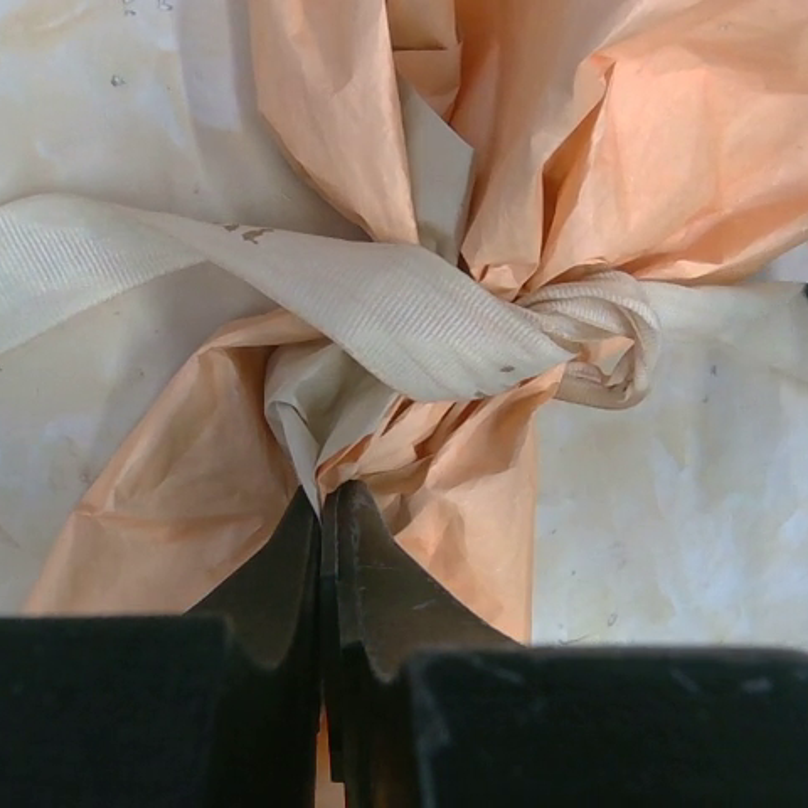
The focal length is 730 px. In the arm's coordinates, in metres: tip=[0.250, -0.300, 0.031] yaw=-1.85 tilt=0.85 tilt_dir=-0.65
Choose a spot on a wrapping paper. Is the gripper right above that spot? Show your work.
Wrapping paper: at (685, 130)
Spot straight below the gripper: (300, 480)
Error right in the picture: about 0.057 m
Error up in the picture: about 0.072 m
Picture right, in the arm's axes = (cos(yaw), sin(yaw)) = (cos(-1.85), sin(-1.85)) = (-0.276, -0.961)
Picture up, in the arm's axes = (-sin(yaw), cos(yaw)) = (0.961, -0.276)
Move = error right * picture right + error up * picture up = 0.057 * (-0.276, -0.961) + 0.072 * (0.961, -0.276) = (0.053, -0.075) m
Goal = tip + move = (0.250, -0.300) + (0.053, -0.075) = (0.303, -0.375) m
Length of the move = sqrt(0.053^2 + (-0.075)^2) = 0.092 m
Lined up (within 0.02 m)? 0.092 >= 0.02, so no
